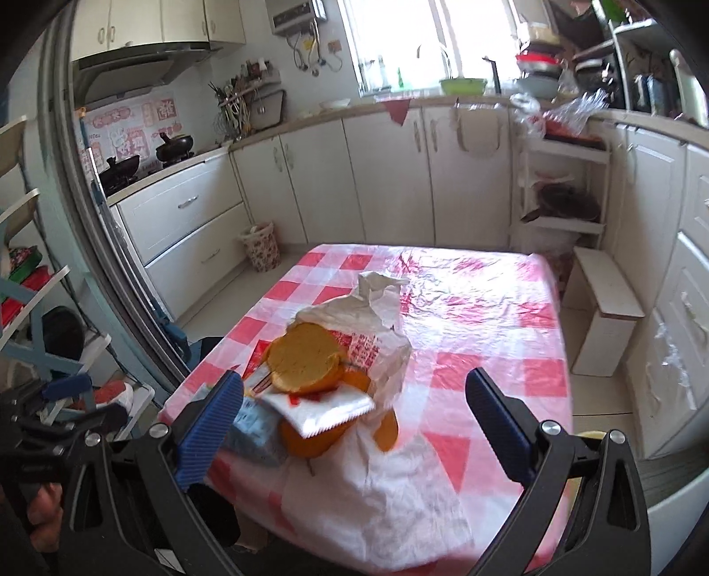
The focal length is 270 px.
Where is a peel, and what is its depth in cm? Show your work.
Position in the image: (306, 359)
Endpoints: (275, 389), (335, 336)
Apparent span = sqrt((335 - 275)**2 + (389 - 336)**2) = 80 px
Real span ~ 7.9 cm
Depth = focal length * real span / apparent span = 270 * 7.9 / 80 = 26.7 cm
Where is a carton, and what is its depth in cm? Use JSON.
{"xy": [257, 426], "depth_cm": 22.5}
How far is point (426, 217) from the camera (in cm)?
121.5
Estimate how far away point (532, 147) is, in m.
0.66
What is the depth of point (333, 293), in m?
0.47
